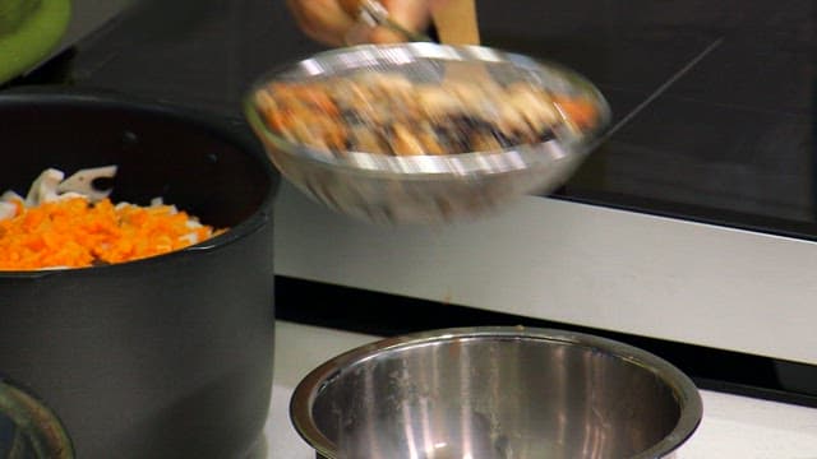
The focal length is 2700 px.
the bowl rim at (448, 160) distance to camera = 5.3 feet
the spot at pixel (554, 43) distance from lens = 6.0 feet
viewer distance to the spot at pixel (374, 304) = 6.8 feet
